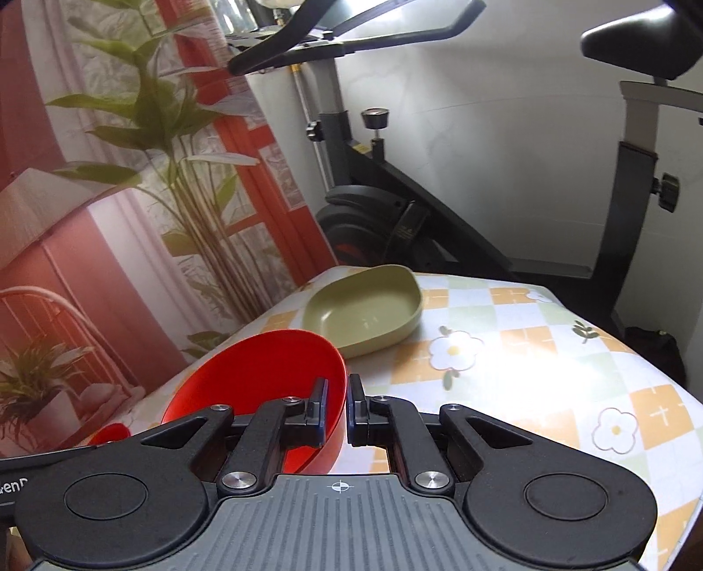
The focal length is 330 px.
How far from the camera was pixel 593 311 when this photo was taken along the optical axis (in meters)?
0.441

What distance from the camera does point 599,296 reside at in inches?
16.58

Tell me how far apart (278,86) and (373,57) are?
351 mm

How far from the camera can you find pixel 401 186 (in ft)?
2.057

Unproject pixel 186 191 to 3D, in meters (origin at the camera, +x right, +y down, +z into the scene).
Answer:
(-0.285, -0.218, 0.551)

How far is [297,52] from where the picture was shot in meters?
0.487

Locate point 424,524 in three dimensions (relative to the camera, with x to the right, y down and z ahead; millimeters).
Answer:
(14, 36, 44)

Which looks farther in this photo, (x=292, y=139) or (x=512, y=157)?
(x=292, y=139)

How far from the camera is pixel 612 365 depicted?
0.212 metres

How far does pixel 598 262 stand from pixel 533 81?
44.4 cm

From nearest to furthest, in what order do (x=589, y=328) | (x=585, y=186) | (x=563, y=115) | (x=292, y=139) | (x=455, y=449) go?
(x=455, y=449), (x=589, y=328), (x=563, y=115), (x=585, y=186), (x=292, y=139)

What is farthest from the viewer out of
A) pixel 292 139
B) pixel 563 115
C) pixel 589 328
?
pixel 292 139

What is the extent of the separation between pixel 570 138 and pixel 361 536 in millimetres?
827

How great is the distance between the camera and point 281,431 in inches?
3.25

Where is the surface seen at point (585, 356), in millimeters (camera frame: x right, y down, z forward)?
(229, 46, 235)

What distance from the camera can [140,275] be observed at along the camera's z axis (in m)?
0.539

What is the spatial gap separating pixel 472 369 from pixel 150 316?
567 mm

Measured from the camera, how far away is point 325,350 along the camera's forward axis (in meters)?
0.168

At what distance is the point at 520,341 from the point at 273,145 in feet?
1.937

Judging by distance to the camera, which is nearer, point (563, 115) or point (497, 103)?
point (563, 115)

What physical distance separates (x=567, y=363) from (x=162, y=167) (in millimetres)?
674

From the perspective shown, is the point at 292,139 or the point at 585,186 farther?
the point at 292,139

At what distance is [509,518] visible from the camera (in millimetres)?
42
